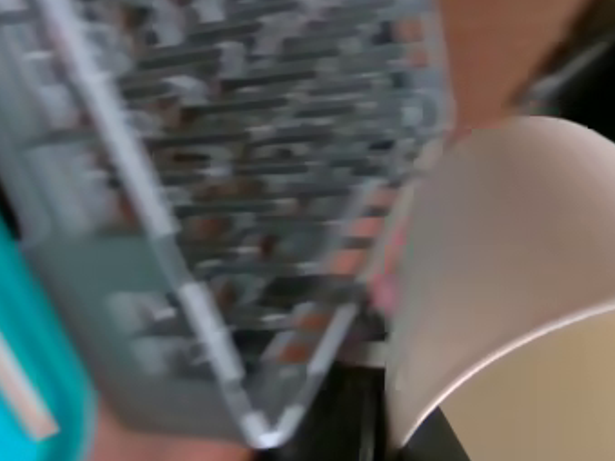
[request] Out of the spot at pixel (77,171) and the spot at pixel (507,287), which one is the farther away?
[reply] The spot at pixel (77,171)
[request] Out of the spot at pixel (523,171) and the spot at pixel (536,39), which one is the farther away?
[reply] The spot at pixel (536,39)
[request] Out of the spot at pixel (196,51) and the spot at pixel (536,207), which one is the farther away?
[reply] The spot at pixel (196,51)
